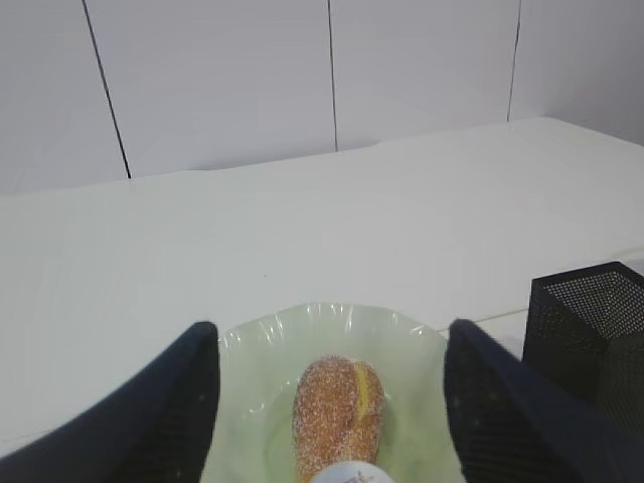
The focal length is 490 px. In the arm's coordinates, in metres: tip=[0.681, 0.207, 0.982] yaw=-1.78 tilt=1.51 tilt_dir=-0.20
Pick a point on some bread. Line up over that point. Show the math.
Bread: at (339, 415)
Where the gripper would land: below the picture
Error right in the picture ≈ 0.003 m
Error up in the picture ≈ 0.140 m
Picture right, in the arm's axes = (cos(yaw), sin(yaw)) = (cos(-1.78), sin(-1.78)) = (-0.208, -0.978)
Picture up, in the arm's axes = (-sin(yaw), cos(yaw)) = (0.978, -0.208)
Move = error right · picture right + error up · picture up = 0.003 · (-0.208, -0.978) + 0.140 · (0.978, -0.208) = (0.136, -0.032) m
Target = tip + move = (0.681, 0.207) + (0.136, -0.032) = (0.817, 0.175) m
Length of the move = √(0.136² + (-0.032)²) = 0.140 m
Lined up to begin with (within 0.02 m)? 0.140 ≥ 0.02, so no
